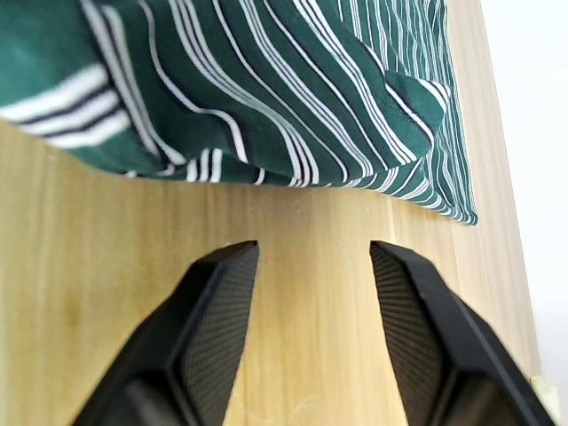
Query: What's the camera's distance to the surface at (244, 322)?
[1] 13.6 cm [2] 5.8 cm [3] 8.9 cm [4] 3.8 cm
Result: [3] 8.9 cm
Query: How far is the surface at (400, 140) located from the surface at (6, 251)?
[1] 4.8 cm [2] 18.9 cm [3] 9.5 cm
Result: [2] 18.9 cm
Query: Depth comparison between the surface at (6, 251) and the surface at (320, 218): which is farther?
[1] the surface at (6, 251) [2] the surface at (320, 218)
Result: [2] the surface at (320, 218)
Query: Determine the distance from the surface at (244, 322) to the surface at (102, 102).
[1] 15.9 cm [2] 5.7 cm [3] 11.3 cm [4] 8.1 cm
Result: [4] 8.1 cm
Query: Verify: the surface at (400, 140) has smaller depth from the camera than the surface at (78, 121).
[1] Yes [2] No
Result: [2] No
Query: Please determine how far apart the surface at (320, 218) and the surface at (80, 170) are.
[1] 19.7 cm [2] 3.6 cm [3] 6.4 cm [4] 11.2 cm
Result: [4] 11.2 cm
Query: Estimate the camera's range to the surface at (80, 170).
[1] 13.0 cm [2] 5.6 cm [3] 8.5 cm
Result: [3] 8.5 cm
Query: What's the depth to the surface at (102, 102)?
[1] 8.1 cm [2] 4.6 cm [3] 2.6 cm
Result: [1] 8.1 cm
